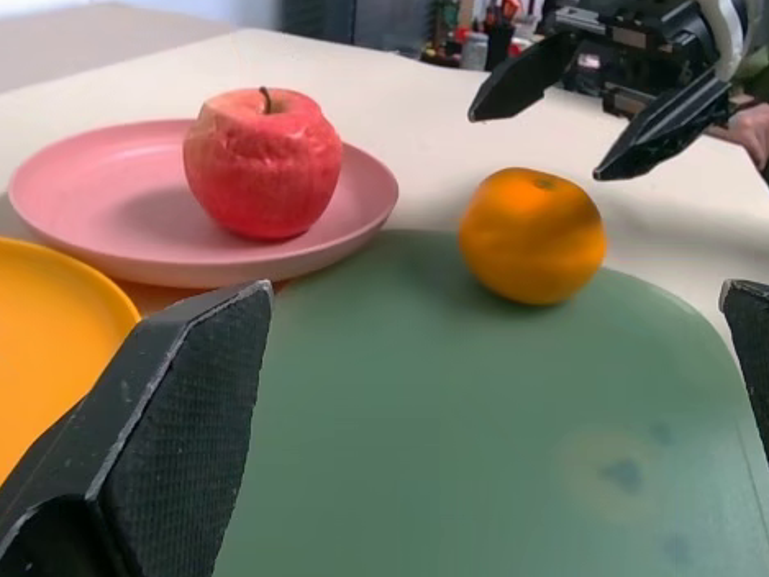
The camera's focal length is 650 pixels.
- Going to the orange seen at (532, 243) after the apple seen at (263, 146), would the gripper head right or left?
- Right
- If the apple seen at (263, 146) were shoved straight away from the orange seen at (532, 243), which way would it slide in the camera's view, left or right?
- Left
